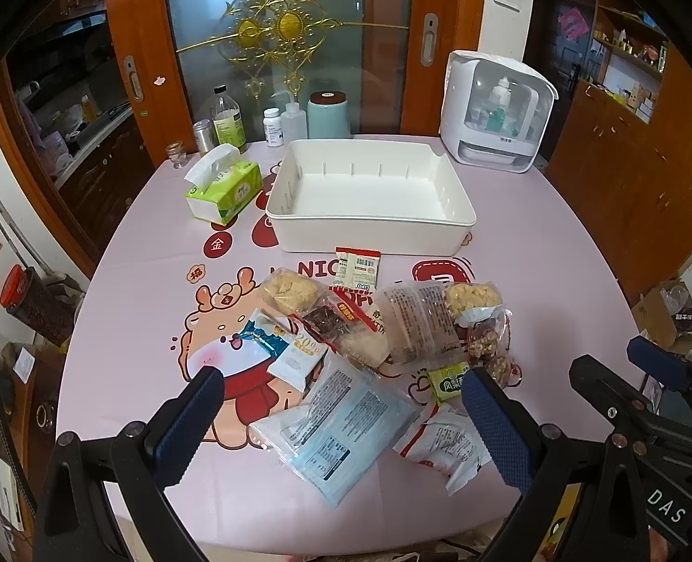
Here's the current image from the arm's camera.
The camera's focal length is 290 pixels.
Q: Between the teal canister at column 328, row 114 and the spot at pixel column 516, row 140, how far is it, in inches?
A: 18.4 inches
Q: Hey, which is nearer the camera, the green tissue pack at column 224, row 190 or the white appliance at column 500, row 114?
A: the green tissue pack
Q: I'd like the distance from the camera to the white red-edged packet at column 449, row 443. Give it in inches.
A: 9.9 inches
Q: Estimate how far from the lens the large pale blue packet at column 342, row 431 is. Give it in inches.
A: 10.8 inches
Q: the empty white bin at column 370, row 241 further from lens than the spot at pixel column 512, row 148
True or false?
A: false
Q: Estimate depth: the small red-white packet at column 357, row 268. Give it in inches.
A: 16.8 inches
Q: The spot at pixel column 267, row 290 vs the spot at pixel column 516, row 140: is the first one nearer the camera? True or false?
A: true
